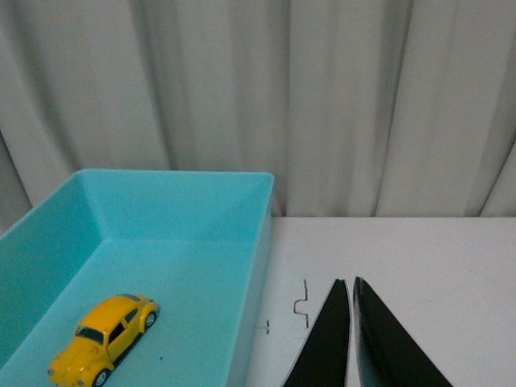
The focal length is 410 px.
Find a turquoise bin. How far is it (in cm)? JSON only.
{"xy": [180, 238], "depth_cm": 52.2}
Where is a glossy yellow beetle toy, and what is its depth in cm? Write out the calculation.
Location: (117, 322)
Edges: (79, 322), (121, 356)
Size in pixels = √((121 - 79)² + (356 - 322)²) = 54 px
Actual size ≈ 4.7 cm
Distance from the camera = focal length × actual size / size in pixels = 410 × 4.7 / 54 = 35.7 cm
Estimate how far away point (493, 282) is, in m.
0.473
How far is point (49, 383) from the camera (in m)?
0.352
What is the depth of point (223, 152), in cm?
50.9
